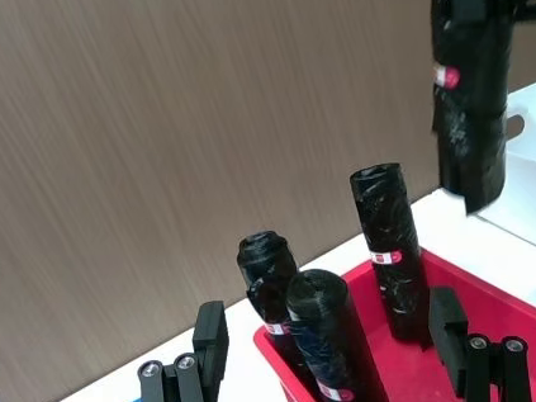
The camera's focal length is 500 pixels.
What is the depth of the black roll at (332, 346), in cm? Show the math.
Actual size ≈ 4.0 cm
Edges: (304, 357), (363, 335)
Apparent size = sqrt((363 - 304)^2 + (357 - 335)^2) = 63 px
Distance from the camera = focal length * actual size / apparent size = 500 * 4.0 / 63 = 31.7 cm
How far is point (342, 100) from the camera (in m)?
0.622
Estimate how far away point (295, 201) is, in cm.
61.8
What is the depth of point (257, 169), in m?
0.588
